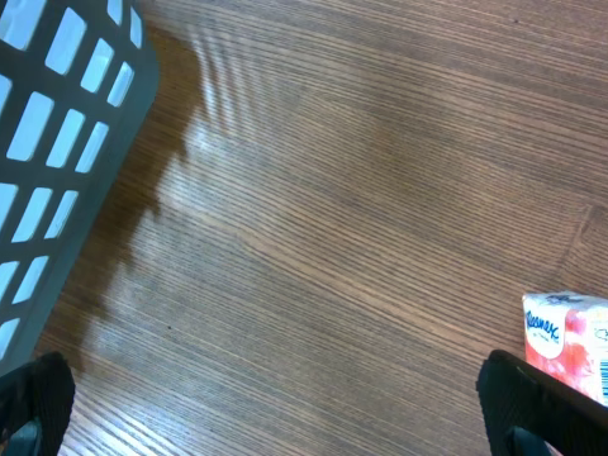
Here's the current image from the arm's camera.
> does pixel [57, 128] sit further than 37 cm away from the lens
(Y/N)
N.
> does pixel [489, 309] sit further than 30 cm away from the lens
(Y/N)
N.
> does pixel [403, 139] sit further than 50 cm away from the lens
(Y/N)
N.
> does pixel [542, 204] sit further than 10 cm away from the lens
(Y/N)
Y.
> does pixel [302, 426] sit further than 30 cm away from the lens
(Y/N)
N.
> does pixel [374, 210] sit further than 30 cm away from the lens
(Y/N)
N.
